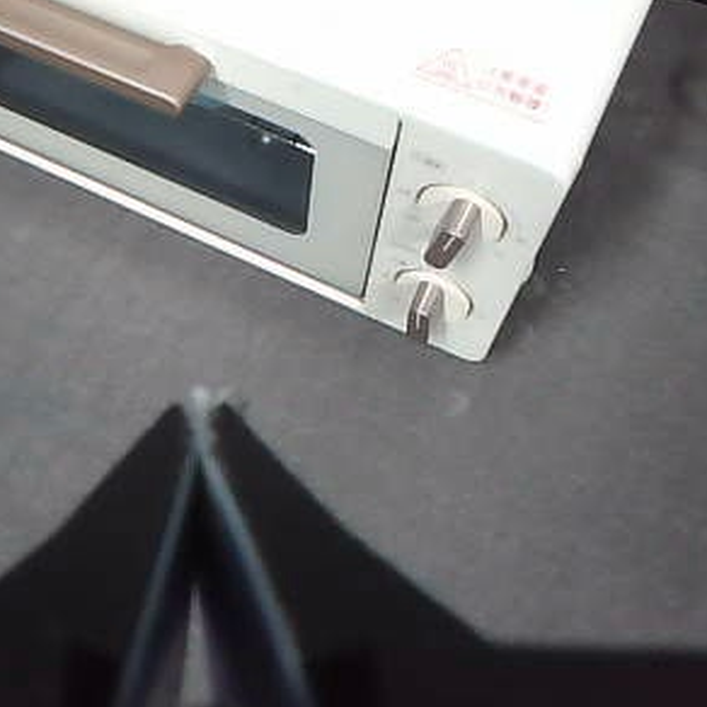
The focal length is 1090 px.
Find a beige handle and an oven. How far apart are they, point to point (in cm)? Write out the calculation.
Beige handle: pixel (54, 37), depth ≈ 43.8 cm
Oven: pixel (257, 6), depth ≈ 42.2 cm
Offset across the image ≈ 8.1 cm
Depth offset = 43.8 - 42.2 = 1.6 cm
Total distance = √(offset across the image² + depth offset²) = √(8.1² + 1.6²) = 8.3 cm
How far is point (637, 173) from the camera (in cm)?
62.1
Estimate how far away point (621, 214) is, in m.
0.607
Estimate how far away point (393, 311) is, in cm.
52.7
